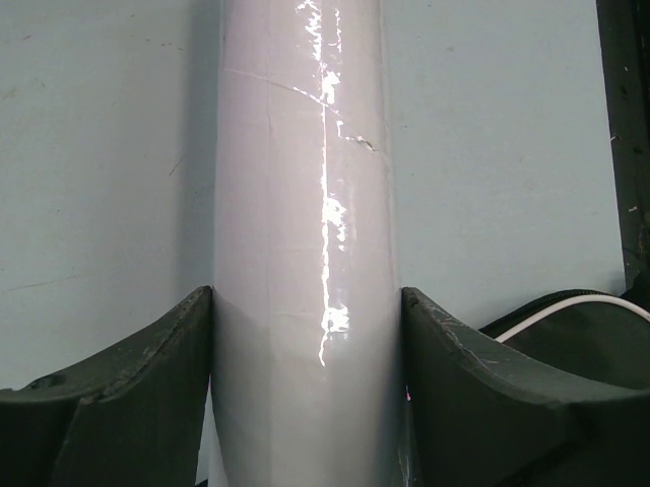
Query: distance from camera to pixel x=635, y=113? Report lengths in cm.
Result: 25.9 cm
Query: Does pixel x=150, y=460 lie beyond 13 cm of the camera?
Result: nope
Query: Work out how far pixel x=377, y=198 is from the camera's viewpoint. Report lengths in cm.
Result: 12.9 cm
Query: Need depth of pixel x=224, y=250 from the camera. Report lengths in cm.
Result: 12.8 cm
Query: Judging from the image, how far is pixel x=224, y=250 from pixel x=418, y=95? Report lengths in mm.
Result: 204 mm
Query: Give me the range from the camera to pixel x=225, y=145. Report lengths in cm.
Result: 13.6 cm
